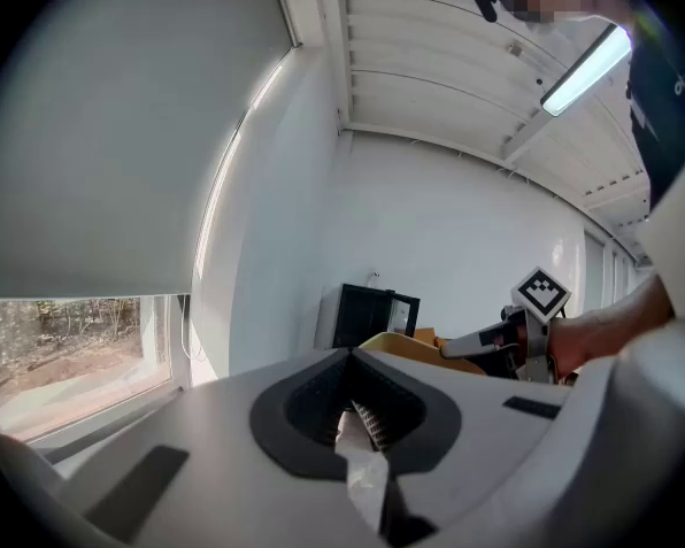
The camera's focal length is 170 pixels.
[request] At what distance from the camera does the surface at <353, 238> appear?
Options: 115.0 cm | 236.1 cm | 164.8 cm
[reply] 164.8 cm
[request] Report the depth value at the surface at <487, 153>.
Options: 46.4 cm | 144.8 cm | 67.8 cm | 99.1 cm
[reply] 144.8 cm
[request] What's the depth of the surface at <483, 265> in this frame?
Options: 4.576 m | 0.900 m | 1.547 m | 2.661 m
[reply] 1.547 m
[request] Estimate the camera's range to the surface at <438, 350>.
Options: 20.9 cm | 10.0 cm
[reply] 20.9 cm
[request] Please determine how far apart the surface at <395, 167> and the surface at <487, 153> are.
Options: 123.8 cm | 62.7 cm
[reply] 123.8 cm
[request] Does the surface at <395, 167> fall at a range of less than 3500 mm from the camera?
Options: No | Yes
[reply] Yes
